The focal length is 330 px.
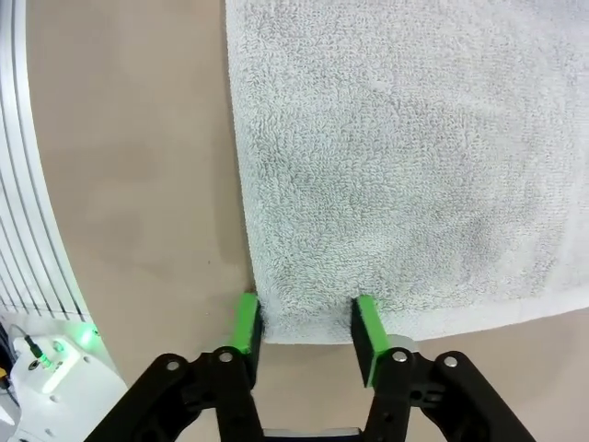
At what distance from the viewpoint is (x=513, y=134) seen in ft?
0.376

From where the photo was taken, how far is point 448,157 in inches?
4.75

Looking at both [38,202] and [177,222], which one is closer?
[177,222]

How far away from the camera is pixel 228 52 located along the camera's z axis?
0.108 metres

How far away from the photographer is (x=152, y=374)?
0.297ft

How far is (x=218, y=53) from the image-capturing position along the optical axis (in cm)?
10.8

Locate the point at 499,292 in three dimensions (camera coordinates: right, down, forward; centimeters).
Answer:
(10.4, 3.3, 14.6)

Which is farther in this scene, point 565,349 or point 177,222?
point 565,349

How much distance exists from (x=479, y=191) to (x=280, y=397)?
0.509 feet

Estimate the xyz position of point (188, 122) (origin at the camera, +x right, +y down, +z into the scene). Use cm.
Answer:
(-4.1, -4.1, 11.9)

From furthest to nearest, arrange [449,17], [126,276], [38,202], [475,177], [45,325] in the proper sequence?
[45,325] > [38,202] > [126,276] > [475,177] > [449,17]

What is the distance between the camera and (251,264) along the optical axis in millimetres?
144

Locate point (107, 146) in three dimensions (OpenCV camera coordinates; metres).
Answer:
(-0.080, -0.035, 0.124)

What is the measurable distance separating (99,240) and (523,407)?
0.311m

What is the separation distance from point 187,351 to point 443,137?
164 millimetres

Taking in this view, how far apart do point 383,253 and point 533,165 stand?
8.0 cm

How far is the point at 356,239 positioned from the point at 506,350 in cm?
12.6

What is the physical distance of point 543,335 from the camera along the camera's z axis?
0.160m

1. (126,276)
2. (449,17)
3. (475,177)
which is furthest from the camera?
(126,276)

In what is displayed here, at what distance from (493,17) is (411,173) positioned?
0.075m

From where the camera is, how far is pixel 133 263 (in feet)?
0.483

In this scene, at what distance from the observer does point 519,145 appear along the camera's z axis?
0.381 feet
